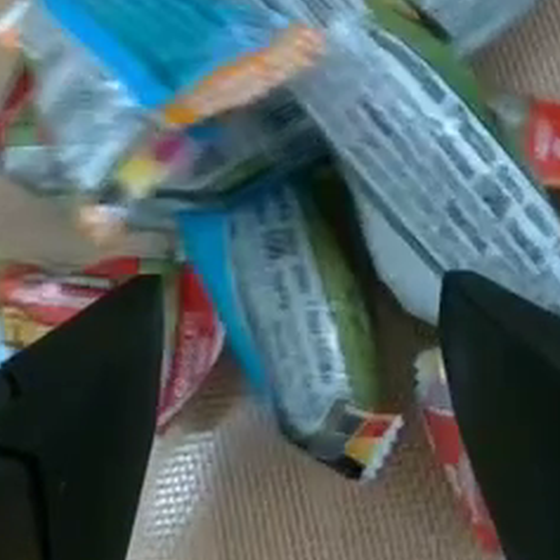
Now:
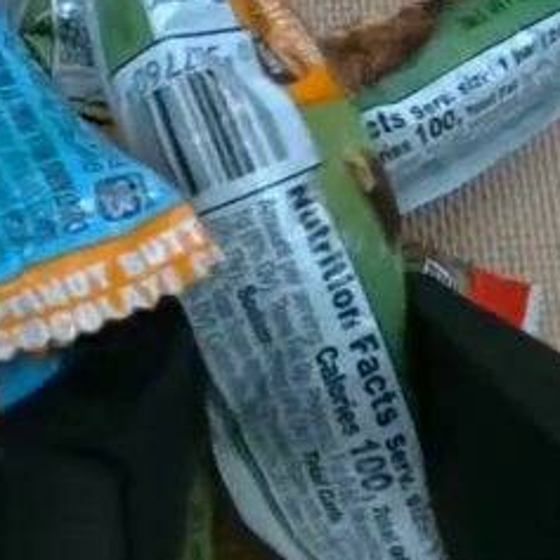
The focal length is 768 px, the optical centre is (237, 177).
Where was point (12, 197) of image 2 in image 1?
[194, 36]
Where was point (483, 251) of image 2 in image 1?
[541, 86]
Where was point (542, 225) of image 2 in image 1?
out of view
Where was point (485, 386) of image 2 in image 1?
on the gripper
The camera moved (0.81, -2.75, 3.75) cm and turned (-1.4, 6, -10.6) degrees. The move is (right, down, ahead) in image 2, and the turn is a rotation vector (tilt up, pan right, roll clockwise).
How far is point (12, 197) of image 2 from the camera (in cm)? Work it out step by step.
Match in image 1: (194, 36)
Lens distortion: small
Without the rotation = (194, 36) rotated by (1.4, -6, 10.6) degrees = (142, 2)
Parallax in y = 2 - 197 = -195 px
Pixels from centre = 2 - 177 = -175 px
Depth = (focal length * move down - pixels from centre * move ahead) / parallax = (768 * (-2.75) - (-175) * 3.75) / (-195) = (-2112 - (-656.25)) / (-195) = -1455.75 / (-195) = 7.5 cm
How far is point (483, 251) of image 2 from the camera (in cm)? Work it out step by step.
Match in image 1: (541, 86)
Lens distortion: small
Without the rotation = (541, 86) rotated by (1.4, -6, 10.6) degrees = (465, 119)
Parallax in y = 119 - 251 = -132 px
Pixels from centre = 119 - 177 = -58 px
Depth = (focal length * move down - pixels from centre * move ahead) / parallax = (768 * (-2.75) - (-58) * 3.75) / (-132) = (-2112 - (-217.5)) / (-132) = -1894.5 / (-132) = 14.4 cm
